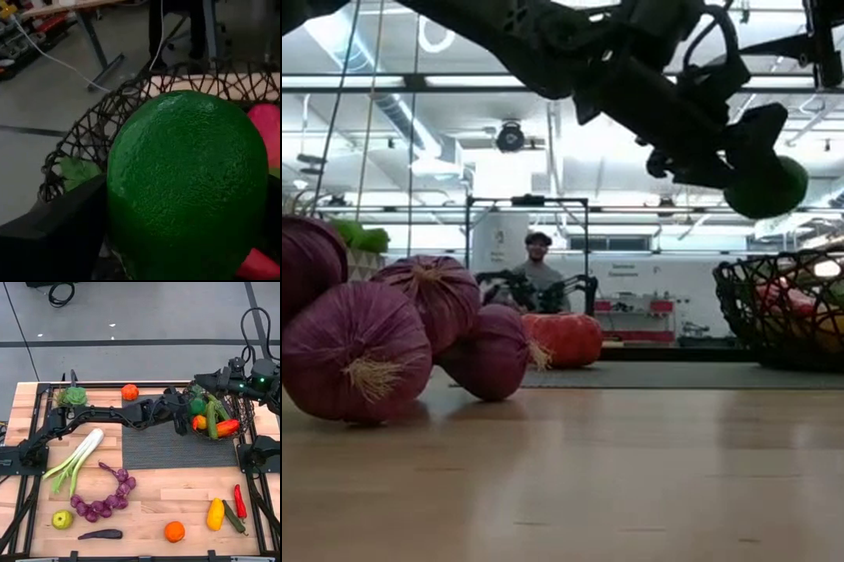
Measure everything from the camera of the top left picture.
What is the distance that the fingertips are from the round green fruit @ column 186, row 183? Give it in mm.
31mm.
